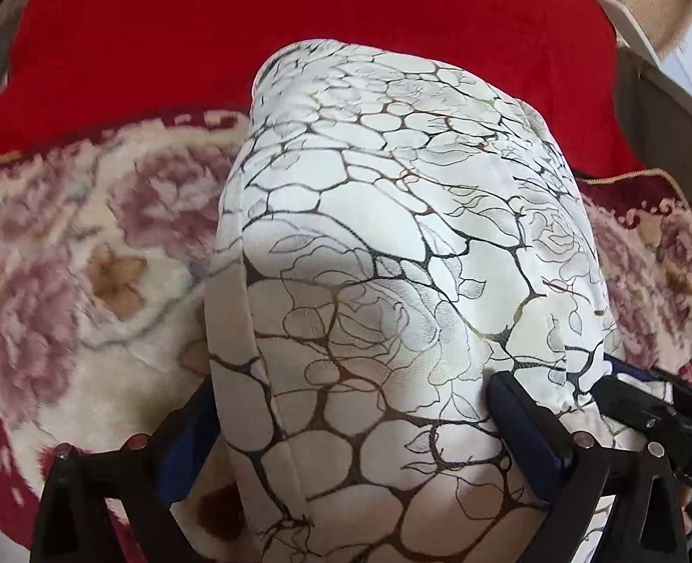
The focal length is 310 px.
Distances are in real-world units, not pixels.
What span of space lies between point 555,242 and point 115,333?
0.891 feet

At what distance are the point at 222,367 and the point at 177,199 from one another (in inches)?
7.80

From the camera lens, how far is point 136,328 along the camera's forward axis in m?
0.161

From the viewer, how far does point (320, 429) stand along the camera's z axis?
84 mm

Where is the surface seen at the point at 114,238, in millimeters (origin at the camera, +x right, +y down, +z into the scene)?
(-191, -36, 196)

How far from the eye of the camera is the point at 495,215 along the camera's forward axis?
135mm

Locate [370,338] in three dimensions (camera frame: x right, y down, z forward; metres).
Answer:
(0.008, 0.018, 0.097)

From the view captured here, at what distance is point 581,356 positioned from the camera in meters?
0.115

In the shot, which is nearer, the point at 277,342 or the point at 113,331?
the point at 277,342

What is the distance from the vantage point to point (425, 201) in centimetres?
13.3

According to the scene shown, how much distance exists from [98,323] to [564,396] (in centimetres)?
27.5

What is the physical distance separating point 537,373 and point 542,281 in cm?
4.5

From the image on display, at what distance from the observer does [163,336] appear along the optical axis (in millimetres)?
163

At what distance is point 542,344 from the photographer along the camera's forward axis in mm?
114

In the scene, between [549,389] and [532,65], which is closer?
[549,389]

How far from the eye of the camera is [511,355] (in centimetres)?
11.1

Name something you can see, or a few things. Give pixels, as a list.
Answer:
- floral blanket (73,266)

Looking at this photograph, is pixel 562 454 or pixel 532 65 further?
pixel 532 65
